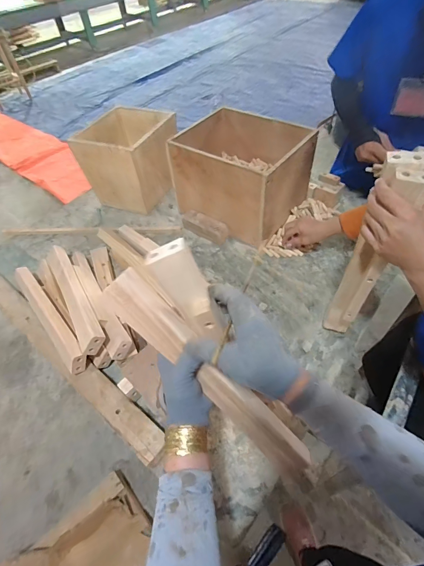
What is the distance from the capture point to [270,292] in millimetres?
787

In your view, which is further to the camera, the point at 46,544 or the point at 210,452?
the point at 46,544

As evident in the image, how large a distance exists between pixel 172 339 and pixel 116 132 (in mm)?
983

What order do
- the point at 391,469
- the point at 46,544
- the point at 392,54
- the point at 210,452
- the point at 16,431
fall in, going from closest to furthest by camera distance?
the point at 391,469 → the point at 210,452 → the point at 392,54 → the point at 46,544 → the point at 16,431

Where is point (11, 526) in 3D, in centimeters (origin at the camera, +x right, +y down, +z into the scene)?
(-75.6, 91.6, 115.2)

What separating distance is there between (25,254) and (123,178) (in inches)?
15.47

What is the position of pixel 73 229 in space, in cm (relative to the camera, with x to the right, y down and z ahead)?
(-44.4, -17.0, 97.9)

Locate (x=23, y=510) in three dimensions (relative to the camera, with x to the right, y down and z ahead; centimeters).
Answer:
(-72.2, 87.0, 117.0)

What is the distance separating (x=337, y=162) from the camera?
1.081m

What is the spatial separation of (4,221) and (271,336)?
9.059 ft

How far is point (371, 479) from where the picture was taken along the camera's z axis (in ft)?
1.003

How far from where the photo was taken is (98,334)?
61.2 centimetres

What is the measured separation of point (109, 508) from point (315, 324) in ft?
3.241

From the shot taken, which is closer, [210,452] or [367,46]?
[210,452]

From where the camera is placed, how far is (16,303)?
781mm

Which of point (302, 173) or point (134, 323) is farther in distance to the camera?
point (302, 173)

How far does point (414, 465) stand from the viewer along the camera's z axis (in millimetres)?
291

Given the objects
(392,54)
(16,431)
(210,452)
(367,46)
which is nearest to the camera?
(210,452)

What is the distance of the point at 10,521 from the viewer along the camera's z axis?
1.150 metres

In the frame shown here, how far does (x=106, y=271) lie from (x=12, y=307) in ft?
0.806

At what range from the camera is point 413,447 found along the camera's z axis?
0.992 feet

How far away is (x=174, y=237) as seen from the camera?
0.911 metres

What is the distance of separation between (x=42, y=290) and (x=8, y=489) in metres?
0.960
